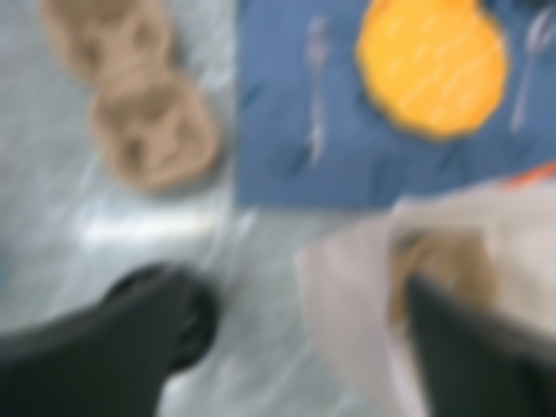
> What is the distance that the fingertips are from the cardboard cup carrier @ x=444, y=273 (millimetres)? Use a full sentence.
The separation between the fingertips and the cardboard cup carrier @ x=444, y=273 measures 344 millimetres.
